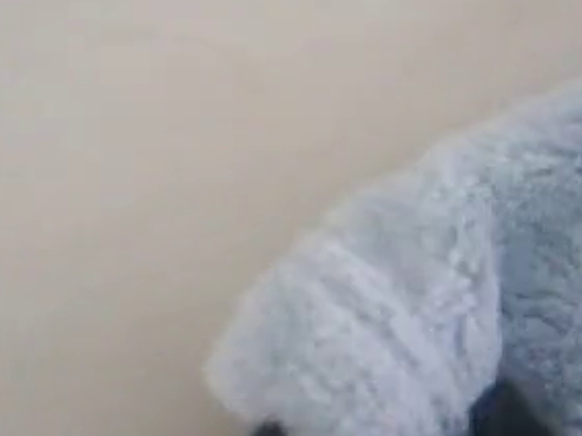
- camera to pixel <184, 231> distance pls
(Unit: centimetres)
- Estimated at 12.3 cm.
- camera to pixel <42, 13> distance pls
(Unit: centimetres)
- Estimated at 12.3 cm.
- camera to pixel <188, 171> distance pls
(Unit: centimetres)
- Estimated at 12.3 cm.
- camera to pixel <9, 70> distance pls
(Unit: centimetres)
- Estimated at 12.3 cm.
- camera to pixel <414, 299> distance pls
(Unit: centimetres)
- Estimated at 10.5 cm.
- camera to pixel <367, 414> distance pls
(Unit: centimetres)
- Estimated at 9.7 cm.
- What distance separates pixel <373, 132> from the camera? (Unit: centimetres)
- It's about 12.2 cm away.
